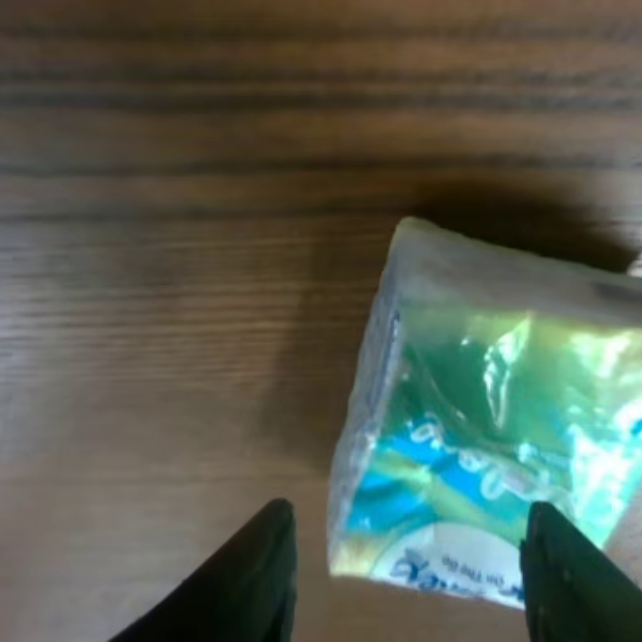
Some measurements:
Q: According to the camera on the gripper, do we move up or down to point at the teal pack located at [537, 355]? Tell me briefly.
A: Should be up.
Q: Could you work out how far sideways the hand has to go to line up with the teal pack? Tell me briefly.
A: Something like 2.1 centimetres right.
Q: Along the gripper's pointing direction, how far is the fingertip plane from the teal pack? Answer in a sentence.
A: That'd be 1.0 centimetres.
